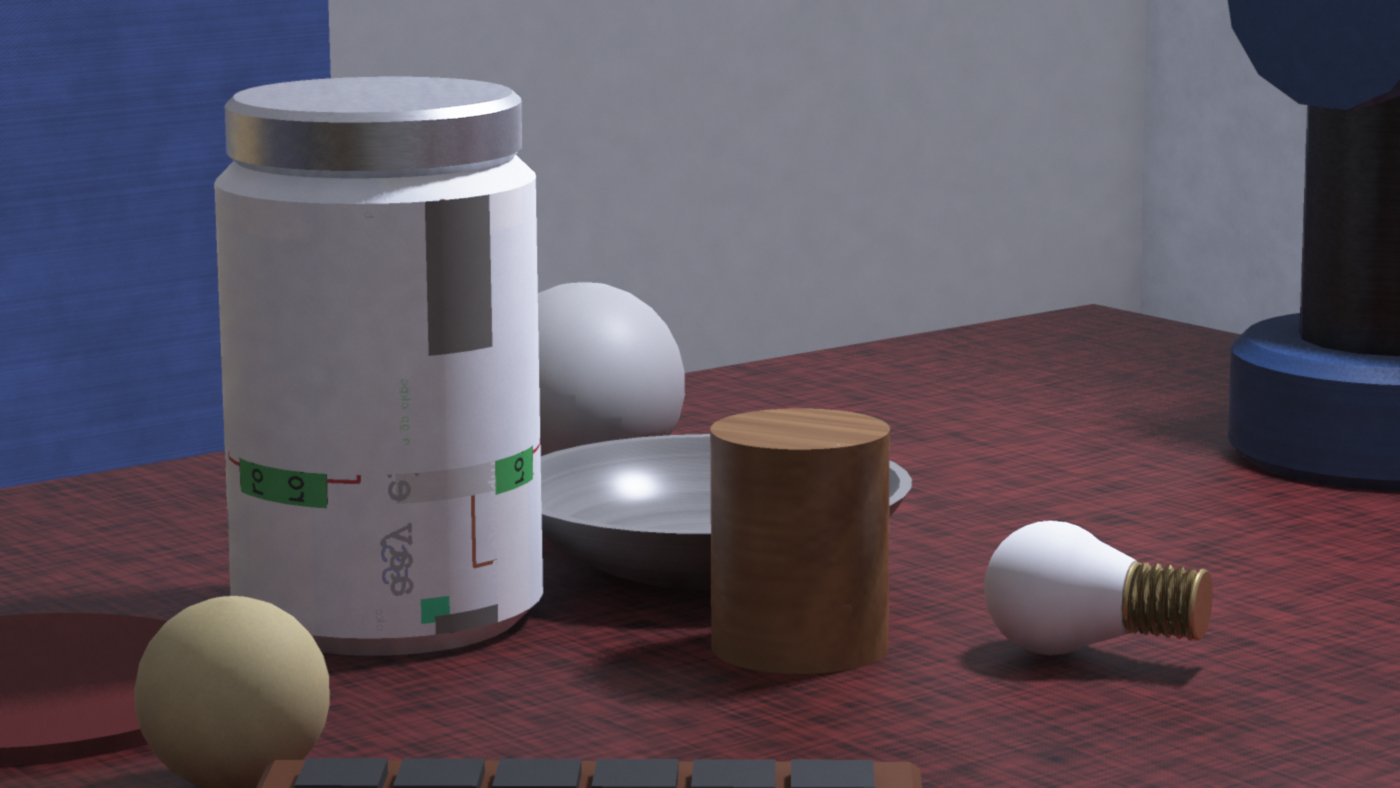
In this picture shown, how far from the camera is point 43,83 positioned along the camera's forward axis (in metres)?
2.523

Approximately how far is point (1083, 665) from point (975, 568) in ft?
0.280

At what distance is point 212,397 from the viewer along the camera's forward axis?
8.732ft

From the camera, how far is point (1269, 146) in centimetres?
478.9

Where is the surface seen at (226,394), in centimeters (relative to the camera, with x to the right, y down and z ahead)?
(-11.1, 0.0, 77.5)

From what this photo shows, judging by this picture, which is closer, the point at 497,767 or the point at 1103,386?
the point at 497,767

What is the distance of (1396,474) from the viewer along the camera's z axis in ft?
2.987

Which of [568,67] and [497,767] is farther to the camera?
[568,67]

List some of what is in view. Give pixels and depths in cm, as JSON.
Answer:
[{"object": "jar", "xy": [381, 360], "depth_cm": 74.9}, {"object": "bulb", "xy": [1087, 592], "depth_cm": 75.0}]

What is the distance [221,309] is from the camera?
0.773 metres

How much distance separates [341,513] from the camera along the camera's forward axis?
757 mm

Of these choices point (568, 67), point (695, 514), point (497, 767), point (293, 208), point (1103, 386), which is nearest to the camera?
point (497, 767)

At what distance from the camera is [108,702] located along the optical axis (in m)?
0.723

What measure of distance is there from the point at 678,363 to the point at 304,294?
0.624ft

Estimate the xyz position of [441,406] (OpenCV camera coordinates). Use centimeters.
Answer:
(-5.9, 0.3, 75.5)

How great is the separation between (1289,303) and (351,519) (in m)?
4.149

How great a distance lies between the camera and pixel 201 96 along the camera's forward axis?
2.609 m

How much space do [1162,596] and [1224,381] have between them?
1.041ft
